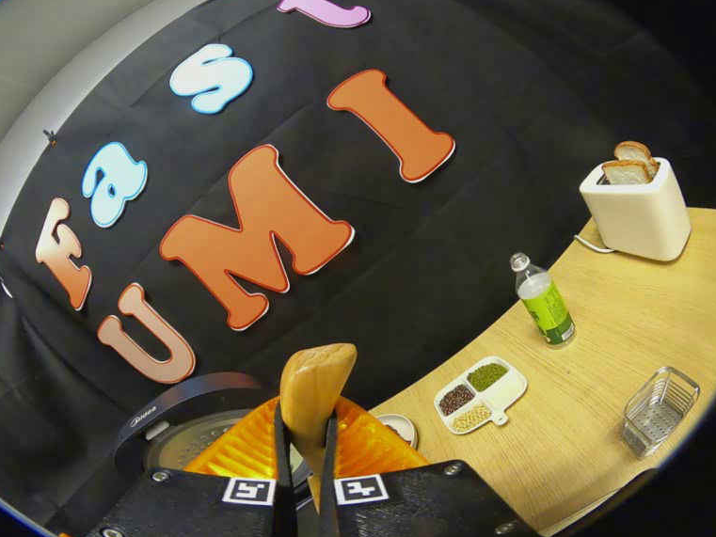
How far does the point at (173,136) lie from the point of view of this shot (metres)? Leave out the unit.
0.548
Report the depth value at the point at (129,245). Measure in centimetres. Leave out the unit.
58.2
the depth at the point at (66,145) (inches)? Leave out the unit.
19.8
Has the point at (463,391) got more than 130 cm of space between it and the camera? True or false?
false
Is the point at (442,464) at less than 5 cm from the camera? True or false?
false
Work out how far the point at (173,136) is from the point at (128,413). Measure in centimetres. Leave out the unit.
98.7
